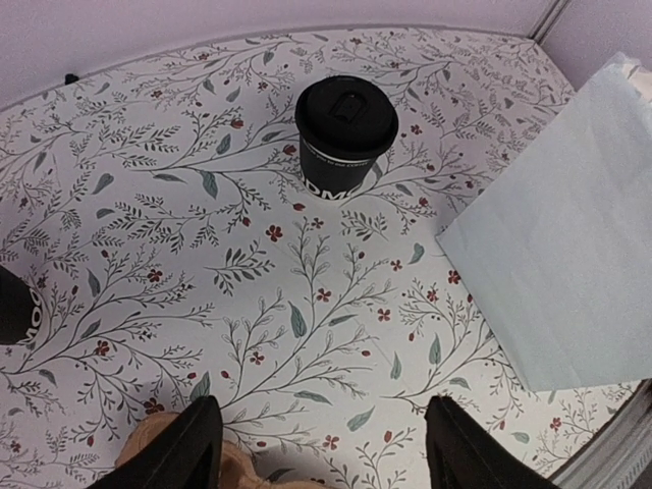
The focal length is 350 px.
less depth (the takeout coffee at (346, 127) vs pixel (222, 160)): the takeout coffee at (346, 127)
